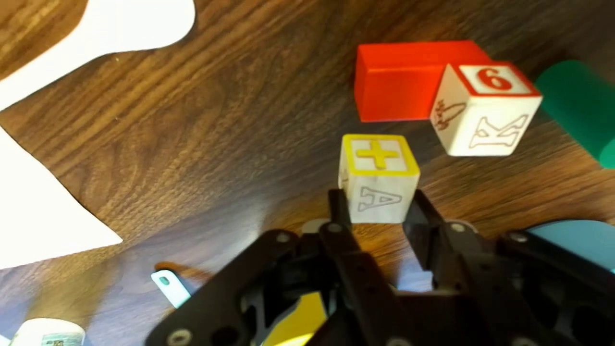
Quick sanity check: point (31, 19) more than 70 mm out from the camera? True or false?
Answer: True
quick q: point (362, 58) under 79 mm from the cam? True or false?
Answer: False
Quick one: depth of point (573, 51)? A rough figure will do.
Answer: 189 mm
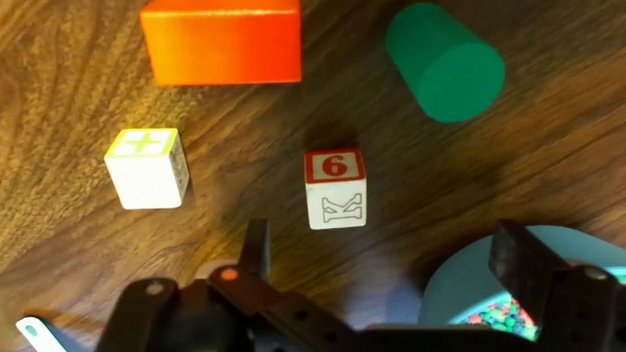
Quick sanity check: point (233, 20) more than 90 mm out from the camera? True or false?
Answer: True
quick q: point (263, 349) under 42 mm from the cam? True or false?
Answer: False
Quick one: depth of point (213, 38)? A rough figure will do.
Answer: 158 mm
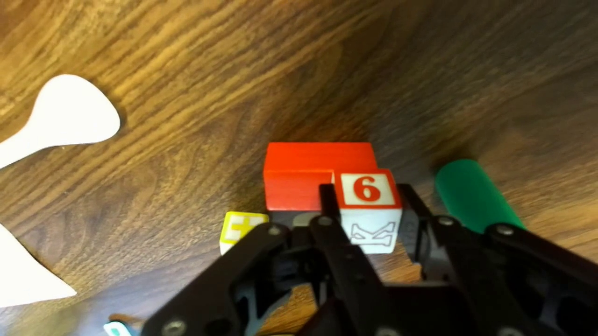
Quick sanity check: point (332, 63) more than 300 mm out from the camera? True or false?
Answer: False
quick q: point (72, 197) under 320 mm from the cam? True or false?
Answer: True
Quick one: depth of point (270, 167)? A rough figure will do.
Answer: 180 mm
